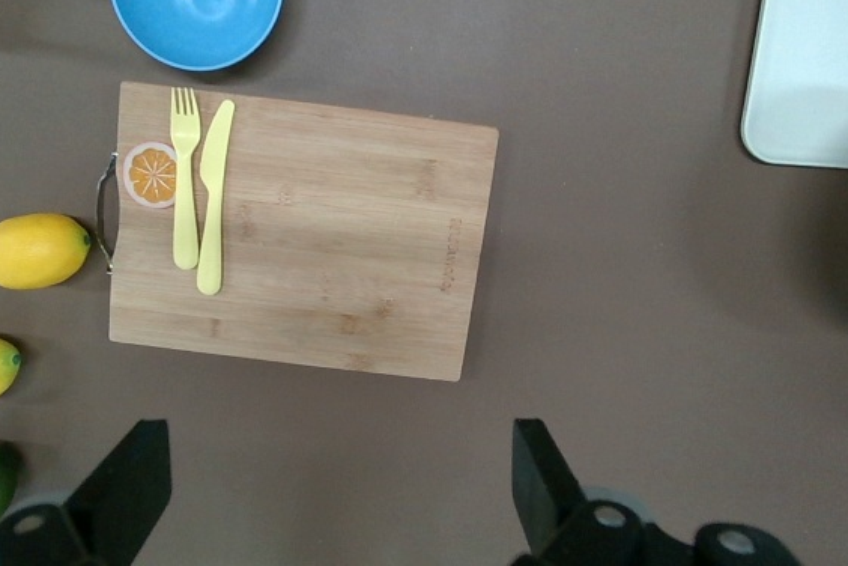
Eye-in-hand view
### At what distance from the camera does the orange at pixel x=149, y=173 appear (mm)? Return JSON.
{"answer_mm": 507}

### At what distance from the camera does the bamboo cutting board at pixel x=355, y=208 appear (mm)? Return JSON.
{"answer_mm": 515}

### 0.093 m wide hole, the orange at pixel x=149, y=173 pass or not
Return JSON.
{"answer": true}

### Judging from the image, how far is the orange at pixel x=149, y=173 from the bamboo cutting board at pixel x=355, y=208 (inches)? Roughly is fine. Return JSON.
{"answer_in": 7}

